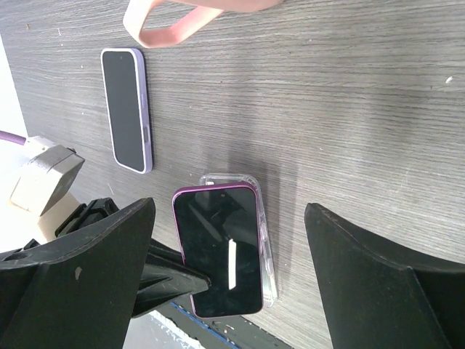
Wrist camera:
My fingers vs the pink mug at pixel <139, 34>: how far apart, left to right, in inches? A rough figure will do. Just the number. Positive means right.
-2
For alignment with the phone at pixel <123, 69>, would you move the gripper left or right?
left
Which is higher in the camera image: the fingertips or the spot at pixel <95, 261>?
The fingertips.
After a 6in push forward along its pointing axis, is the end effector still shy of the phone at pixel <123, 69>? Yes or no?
Yes.
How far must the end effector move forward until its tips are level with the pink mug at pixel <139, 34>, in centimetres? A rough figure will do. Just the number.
10
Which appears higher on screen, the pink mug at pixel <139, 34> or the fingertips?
The pink mug at pixel <139, 34>.
